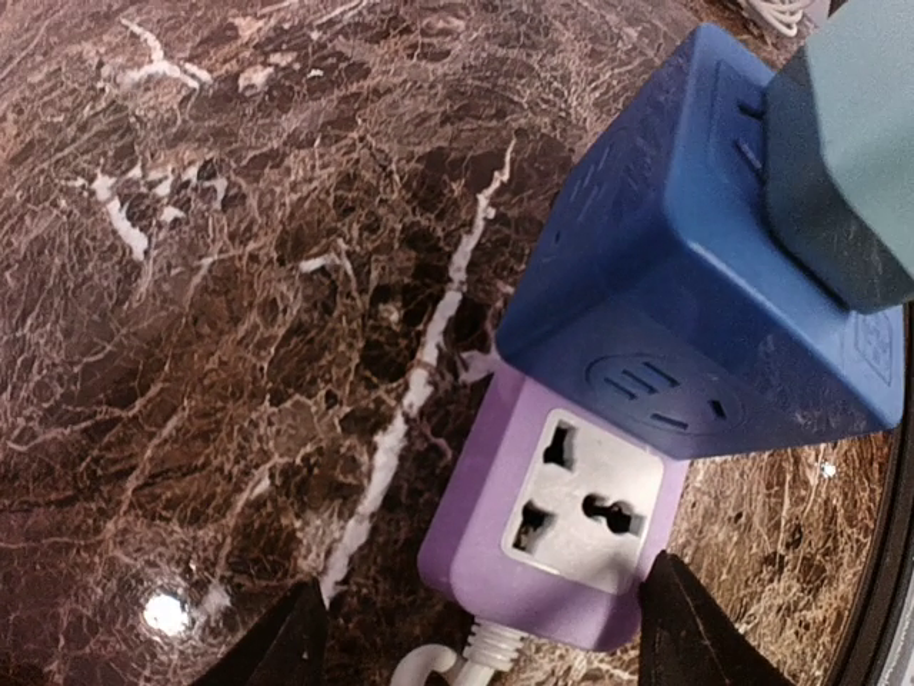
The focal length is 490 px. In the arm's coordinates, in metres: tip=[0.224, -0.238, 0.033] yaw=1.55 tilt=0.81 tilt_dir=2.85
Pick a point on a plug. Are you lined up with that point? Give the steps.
Plug: at (550, 528)
Where the gripper would land if lowered vertically: (456, 604)
Offset right in the image ~ 0.019 m
Offset up in the image ~ 0.016 m
Image right, in the arm's axes = (cos(yaw), sin(yaw)) = (cos(1.55), sin(1.55)) = (0.021, 1.000)
Image up, in the arm's axes = (-sin(yaw), cos(yaw)) = (-1.000, 0.021)
Move = offset right * image right + offset up * image up = 0.019 * (0.021, 1.000) + 0.016 * (-1.000, 0.021) = (-0.016, 0.019) m
Target = tip + move = (0.224, -0.238) + (-0.016, 0.019) = (0.208, -0.219) m
Length of the move = sqrt((-0.016)**2 + 0.019**2) = 0.025 m
Lined up (within 0.02 m)? 0.025 >= 0.02, so no
